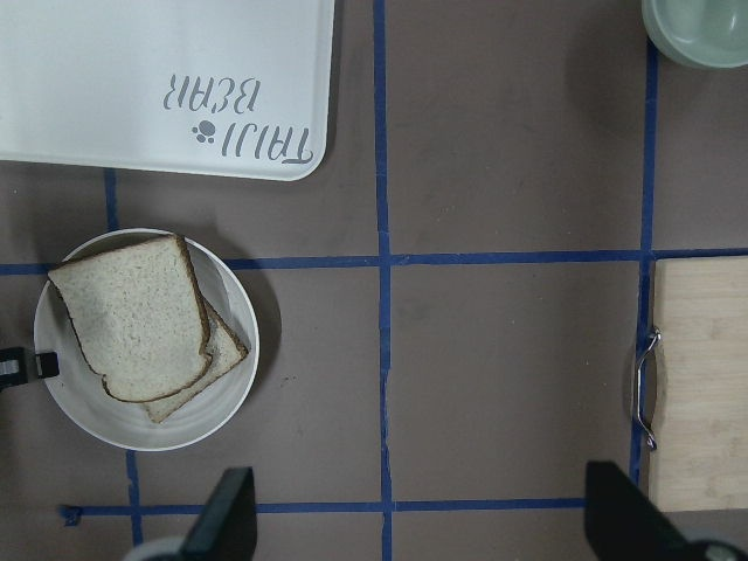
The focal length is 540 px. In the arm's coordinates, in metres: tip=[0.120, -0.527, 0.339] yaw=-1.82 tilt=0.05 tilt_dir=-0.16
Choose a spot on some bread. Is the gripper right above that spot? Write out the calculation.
Bread: pixel (133, 300)
Going straight down, the gripper lands at: (392, 318)
Error right in the picture ≈ -0.218 m
Error up in the picture ≈ 0.025 m
Picture right, in the arm's axes = (cos(yaw), sin(yaw)) = (cos(-1.82), sin(-1.82)) = (-0.247, -0.969)
Picture up, in the arm's axes = (-sin(yaw), cos(yaw)) = (0.969, -0.247)
Move = error right * picture right + error up * picture up = -0.218 * (-0.247, -0.969) + 0.025 * (0.969, -0.247) = (0.078, 0.205) m
Target = tip + move = (0.120, -0.527) + (0.078, 0.205) = (0.198, -0.322) m
Distance to move = sqrt(0.078^2 + 0.205^2) = 0.219 m
Lined up (within 0.02 m)? 0.219 >= 0.02, so no
